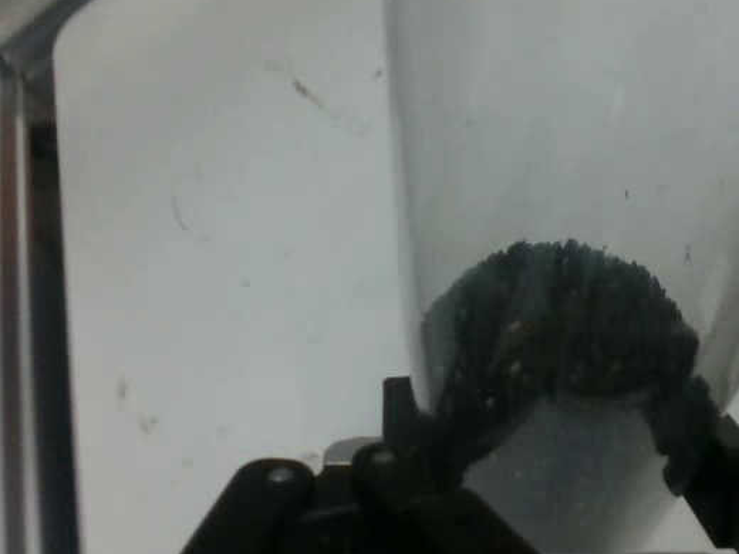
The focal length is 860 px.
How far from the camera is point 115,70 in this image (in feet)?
2.284

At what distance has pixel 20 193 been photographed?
2.581 ft

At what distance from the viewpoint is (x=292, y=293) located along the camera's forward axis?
484 mm

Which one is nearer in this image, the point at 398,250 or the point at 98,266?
the point at 398,250

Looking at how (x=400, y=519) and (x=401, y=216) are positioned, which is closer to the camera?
(x=400, y=519)

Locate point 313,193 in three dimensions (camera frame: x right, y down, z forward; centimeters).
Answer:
(-3.3, -4.9, 50.9)

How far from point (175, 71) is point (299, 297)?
257 mm

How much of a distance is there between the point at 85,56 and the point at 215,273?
31.1 cm

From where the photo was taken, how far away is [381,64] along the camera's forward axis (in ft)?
1.718

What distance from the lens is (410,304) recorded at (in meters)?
0.432

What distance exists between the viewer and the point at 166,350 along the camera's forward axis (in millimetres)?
522

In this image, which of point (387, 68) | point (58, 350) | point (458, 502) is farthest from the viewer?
point (58, 350)

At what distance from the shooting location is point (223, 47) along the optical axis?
62.7 cm

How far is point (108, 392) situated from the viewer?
535 millimetres

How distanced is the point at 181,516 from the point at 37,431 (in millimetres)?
174

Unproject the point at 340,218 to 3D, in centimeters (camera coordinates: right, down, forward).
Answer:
(-1.7, -3.4, 48.8)

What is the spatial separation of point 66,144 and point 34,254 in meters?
0.105

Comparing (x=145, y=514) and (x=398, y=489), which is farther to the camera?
(x=145, y=514)

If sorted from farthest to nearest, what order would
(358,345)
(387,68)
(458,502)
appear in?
(387,68) → (358,345) → (458,502)

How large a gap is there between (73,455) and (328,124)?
0.267 metres

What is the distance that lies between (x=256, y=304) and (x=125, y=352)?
10.3 centimetres

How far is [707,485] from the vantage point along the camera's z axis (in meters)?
0.155

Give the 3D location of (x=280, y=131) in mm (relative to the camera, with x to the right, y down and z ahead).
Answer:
(-57, -93, 550)
